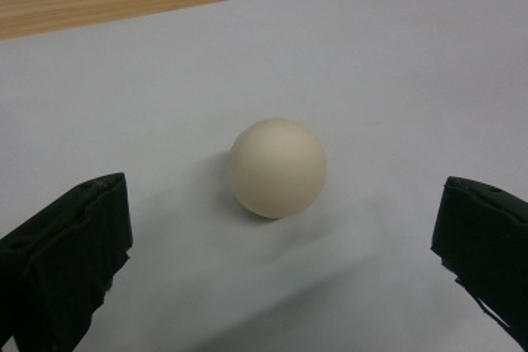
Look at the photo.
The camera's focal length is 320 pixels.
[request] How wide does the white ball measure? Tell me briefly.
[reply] 1.5 inches
